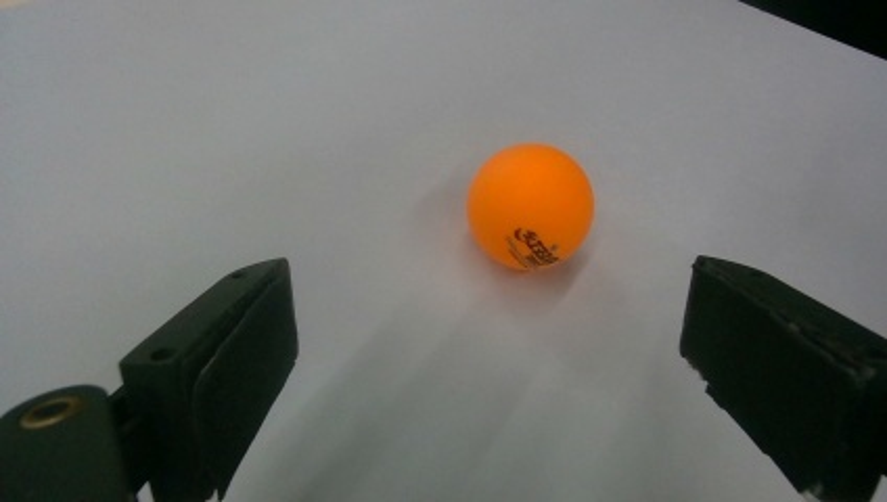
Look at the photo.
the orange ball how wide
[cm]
3.8 centimetres

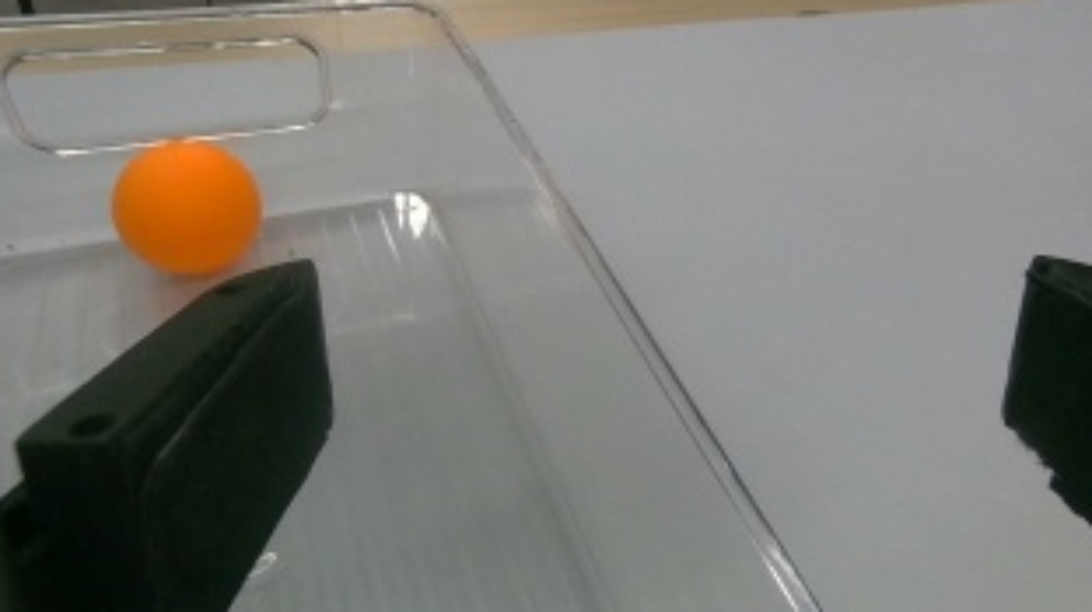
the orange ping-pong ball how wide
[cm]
4.1 centimetres

